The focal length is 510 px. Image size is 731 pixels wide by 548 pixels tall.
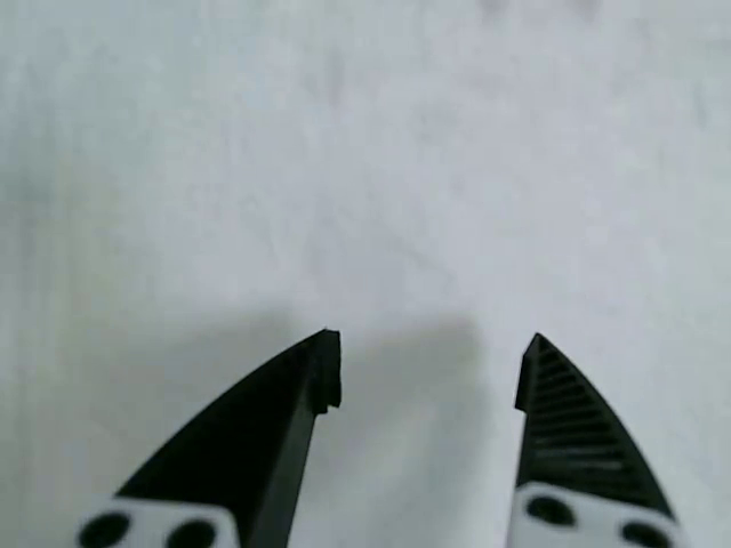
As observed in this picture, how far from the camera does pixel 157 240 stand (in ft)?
0.545

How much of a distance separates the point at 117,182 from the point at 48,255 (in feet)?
0.106

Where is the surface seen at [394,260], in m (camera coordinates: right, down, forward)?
(0.009, -0.004, 0.159)

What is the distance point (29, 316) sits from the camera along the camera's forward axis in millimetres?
166

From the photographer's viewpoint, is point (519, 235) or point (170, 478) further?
point (519, 235)

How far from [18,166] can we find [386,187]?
0.122m

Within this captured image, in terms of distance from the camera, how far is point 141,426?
0.162m

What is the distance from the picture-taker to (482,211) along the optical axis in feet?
0.518

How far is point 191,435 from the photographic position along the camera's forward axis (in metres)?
0.096

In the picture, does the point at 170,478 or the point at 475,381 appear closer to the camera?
the point at 170,478

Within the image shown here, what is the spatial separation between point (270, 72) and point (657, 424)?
0.159m

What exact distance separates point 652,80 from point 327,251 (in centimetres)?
11.2

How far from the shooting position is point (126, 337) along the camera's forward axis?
16.4 cm

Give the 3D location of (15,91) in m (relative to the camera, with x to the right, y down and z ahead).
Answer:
(-0.119, -0.061, 0.174)

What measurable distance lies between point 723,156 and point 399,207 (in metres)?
0.098

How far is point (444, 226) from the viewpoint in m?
0.159

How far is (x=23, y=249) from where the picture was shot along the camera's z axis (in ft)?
0.553

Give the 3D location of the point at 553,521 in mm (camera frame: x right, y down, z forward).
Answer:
(27, 36, 75)

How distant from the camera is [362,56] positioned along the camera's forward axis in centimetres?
16.5

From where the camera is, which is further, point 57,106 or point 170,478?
point 57,106

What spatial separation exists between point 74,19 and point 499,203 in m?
0.156
